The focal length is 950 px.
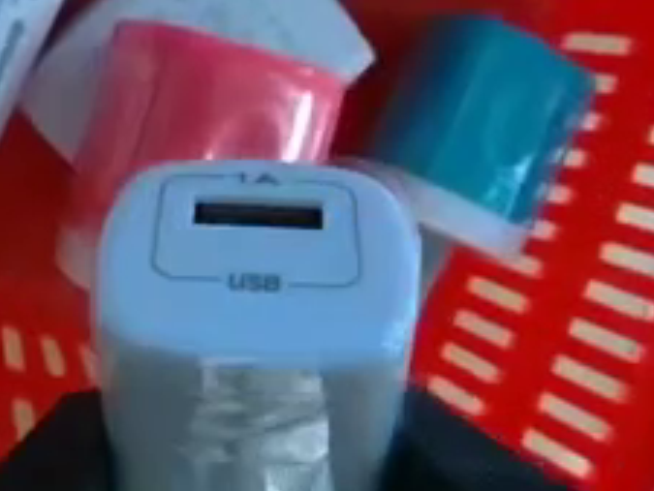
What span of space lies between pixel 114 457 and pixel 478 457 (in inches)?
1.33

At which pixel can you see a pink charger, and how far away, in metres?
(216,132), 0.120 metres

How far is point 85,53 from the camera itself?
0.443ft

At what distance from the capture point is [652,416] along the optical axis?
15.9 centimetres

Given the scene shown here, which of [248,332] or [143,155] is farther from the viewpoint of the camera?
[143,155]

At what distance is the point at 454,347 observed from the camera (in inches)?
7.36

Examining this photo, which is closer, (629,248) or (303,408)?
(303,408)

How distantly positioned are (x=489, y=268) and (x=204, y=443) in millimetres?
108

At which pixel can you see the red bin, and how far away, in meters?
[638, 201], 0.171 meters

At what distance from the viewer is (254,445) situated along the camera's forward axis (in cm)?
8.7

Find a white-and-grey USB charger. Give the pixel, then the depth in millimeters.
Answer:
(254, 358), 82 millimeters

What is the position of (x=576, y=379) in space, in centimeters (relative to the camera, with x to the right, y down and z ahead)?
(4.2, 2.3, 17.0)

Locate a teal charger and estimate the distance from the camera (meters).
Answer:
(486, 111), 0.161 meters

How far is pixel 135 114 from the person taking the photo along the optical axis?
0.120 meters

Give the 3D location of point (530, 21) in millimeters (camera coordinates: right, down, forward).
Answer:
(37, -42, 189)

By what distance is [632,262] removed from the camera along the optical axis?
16.9 centimetres

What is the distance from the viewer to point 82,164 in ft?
0.413

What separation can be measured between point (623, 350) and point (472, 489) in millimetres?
92

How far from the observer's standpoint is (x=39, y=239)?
0.158 meters

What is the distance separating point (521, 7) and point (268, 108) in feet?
0.273

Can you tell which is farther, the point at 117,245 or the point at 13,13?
the point at 13,13
